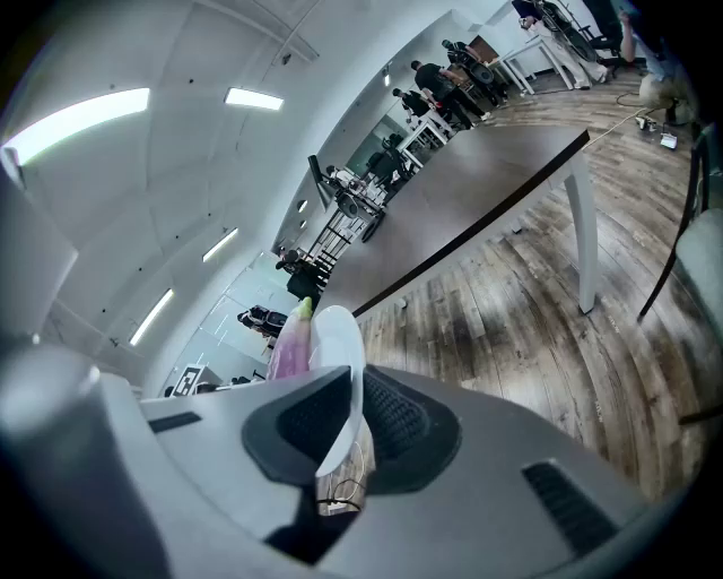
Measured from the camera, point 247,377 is 329 centimetres away.
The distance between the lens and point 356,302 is 56 centimetres.
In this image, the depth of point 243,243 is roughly 465 centimetres.
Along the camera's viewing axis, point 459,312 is 104 centimetres out.
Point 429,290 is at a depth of 139 centimetres.
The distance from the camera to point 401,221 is 64 centimetres.
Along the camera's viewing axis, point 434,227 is 41 centimetres out.
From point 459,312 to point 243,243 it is 582 centimetres.
